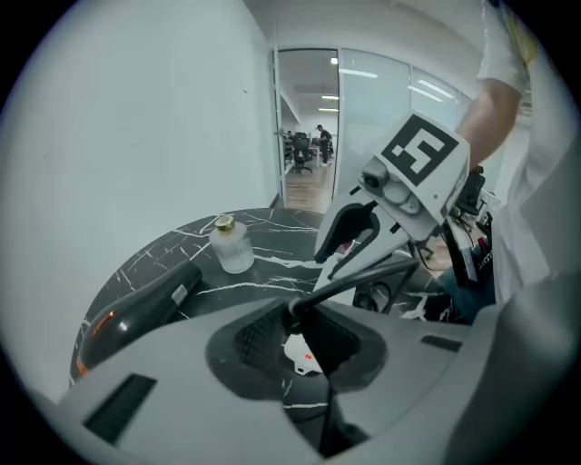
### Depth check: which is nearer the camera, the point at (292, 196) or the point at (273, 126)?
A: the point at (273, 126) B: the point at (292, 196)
A

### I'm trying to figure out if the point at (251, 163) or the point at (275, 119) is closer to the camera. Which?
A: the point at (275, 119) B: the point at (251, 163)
B

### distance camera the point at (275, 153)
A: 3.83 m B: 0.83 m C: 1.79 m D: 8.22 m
C

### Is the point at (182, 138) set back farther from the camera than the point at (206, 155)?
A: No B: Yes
A

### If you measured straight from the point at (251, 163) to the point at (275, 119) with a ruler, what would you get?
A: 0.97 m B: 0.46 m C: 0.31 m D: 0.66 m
A

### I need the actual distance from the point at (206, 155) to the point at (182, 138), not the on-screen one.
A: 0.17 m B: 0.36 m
A

